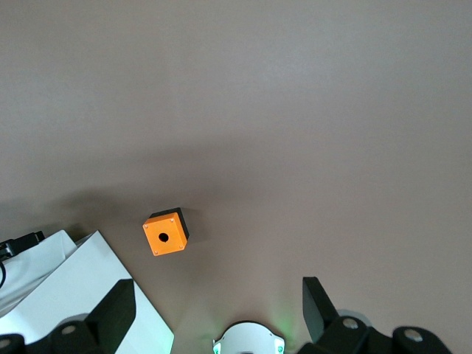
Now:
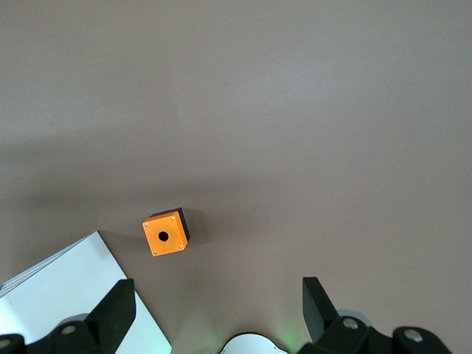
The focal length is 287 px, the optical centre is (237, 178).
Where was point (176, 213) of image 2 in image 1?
[175, 215]
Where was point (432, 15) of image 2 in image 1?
[434, 14]
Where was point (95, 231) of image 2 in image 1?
[96, 231]
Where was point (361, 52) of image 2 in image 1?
[360, 53]
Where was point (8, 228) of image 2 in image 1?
[9, 228]
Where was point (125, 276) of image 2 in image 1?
[126, 273]
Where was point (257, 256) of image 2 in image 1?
[254, 252]
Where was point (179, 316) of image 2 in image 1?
[180, 306]
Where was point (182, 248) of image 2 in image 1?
[182, 248]
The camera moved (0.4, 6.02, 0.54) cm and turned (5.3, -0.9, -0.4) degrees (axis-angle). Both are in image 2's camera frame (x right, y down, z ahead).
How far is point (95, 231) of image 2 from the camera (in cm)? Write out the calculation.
Same point in image 1: (96, 231)
Lens distortion: small
Corrected for the turn = (96, 231) rotated by (-5.3, 0.9, 0.4) degrees = (98, 257)
Parallax in y = 257 - 231 = 26 px
Pixels from centre = 257 - 178 = 79 px
Depth = (focal length * move down - pixels from centre * move ahead) / parallax = (287 * 6.02 - 79 * 0.54) / 26 = (1727.74 - 42.66) / 26 = 1685.08 / 26 = 64.8 cm
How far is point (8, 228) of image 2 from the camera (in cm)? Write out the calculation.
Same point in image 1: (9, 228)
Lens distortion: small
Corrected for the turn = (9, 228) rotated by (-5.3, 0.9, 0.4) degrees = (11, 253)
Parallax in y = 253 - 228 = 25 px
Pixels from centre = 253 - 178 = 75 px
Depth = (focal length * move down - pixels from centre * move ahead) / parallax = (287 * 6.02 - 75 * 0.54) / 25 = (1727.74 - 40.5) / 25 = 1687.24 / 25 = 67.5 cm
